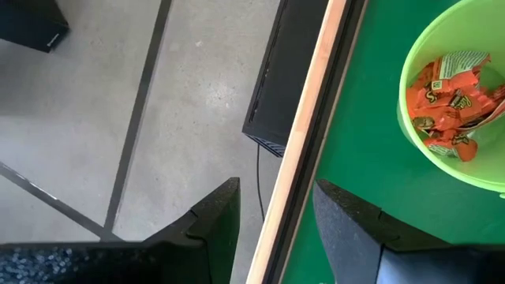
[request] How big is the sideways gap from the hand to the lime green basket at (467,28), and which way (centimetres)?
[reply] Estimate: 17 centimetres right.
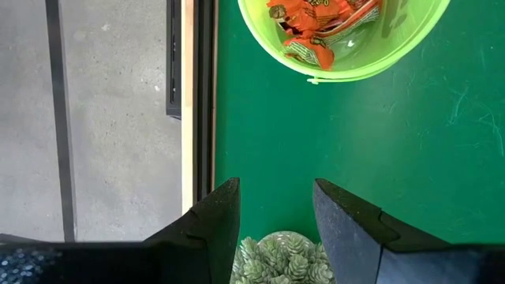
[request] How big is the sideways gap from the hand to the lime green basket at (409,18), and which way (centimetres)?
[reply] Estimate: 12 centimetres right.
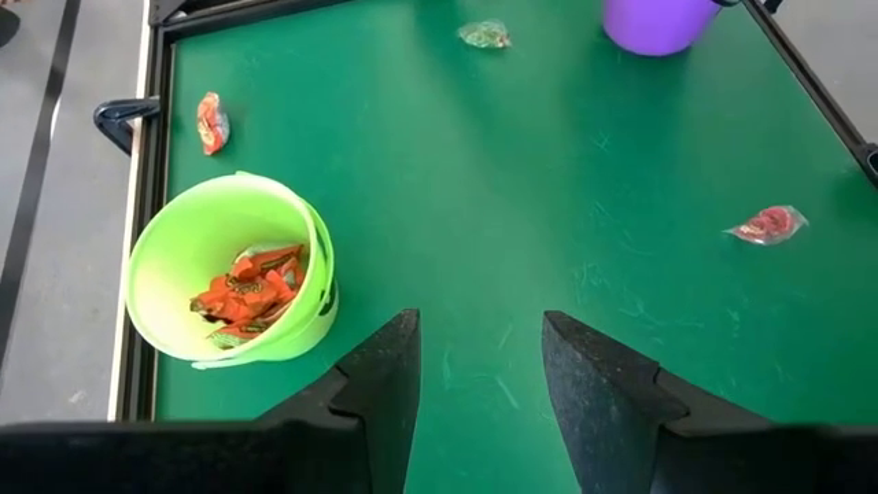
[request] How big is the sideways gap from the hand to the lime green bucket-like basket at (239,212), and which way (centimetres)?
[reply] Estimate: 19 centimetres left.
